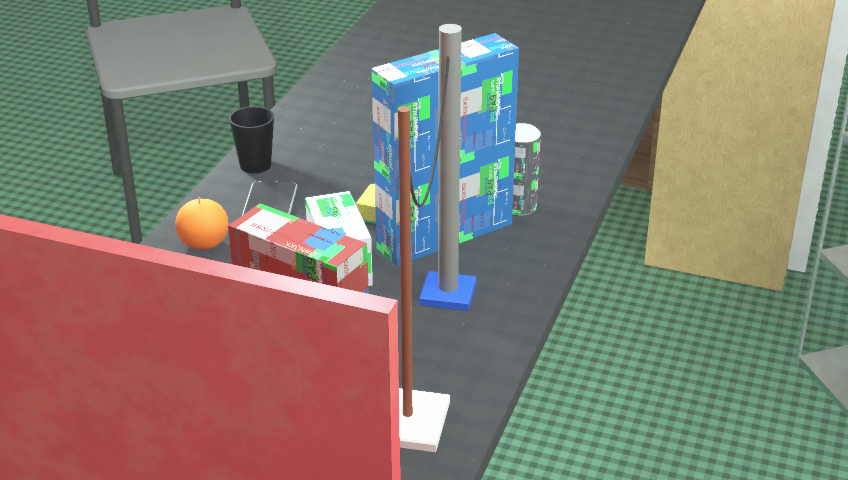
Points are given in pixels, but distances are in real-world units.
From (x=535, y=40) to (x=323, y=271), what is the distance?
3.645 feet

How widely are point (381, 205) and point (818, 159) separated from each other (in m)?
1.675

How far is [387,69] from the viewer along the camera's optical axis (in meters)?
1.762

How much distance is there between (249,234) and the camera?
1.576 m

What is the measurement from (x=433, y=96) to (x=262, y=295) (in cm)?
72.0

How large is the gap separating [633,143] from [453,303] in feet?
1.813

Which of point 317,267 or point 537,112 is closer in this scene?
point 317,267

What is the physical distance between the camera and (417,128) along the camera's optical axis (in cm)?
178.5

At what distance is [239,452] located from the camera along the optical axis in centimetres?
122.6

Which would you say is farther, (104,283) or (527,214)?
(527,214)

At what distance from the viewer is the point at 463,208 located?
190.5cm

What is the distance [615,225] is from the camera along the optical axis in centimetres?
356.4

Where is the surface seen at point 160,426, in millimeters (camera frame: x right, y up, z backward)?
(-248, -175, -1246)

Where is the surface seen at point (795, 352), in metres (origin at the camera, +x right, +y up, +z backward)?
(0.871, -0.264, -3.107)

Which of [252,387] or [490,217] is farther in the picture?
[490,217]

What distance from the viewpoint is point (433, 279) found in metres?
1.834

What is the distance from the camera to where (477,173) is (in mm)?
1887
